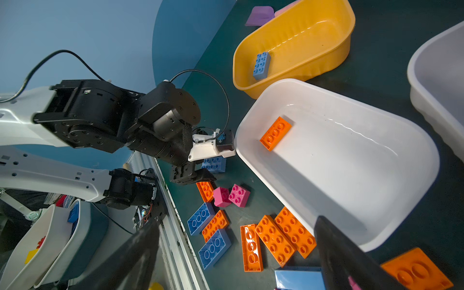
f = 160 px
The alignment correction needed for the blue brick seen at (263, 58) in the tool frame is 81 millimeters to the right and 60 millimeters up.
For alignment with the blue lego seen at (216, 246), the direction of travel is left.
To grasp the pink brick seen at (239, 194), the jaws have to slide right.
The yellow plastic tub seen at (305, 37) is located 431 millimeters from the end effector's fingertips.
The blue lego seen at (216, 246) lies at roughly 309 millimeters from the camera.
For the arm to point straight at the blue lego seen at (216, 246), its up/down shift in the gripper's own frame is 231 millimeters down.
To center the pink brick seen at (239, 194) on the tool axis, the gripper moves 14 millimeters to the right and 157 millimeters down.
